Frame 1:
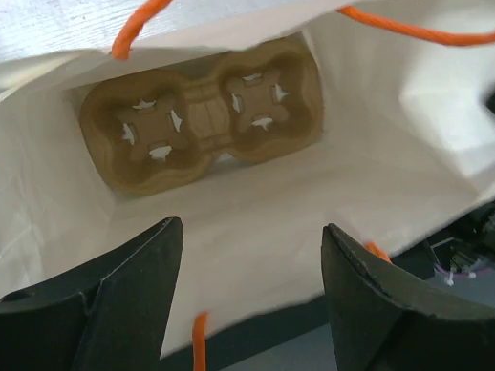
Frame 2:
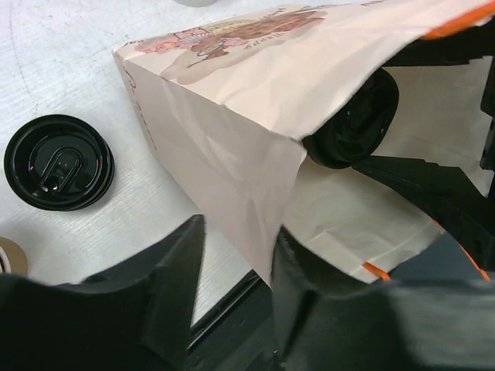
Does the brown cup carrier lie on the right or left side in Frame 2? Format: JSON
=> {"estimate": "left"}
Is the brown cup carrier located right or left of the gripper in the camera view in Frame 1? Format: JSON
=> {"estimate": "left"}
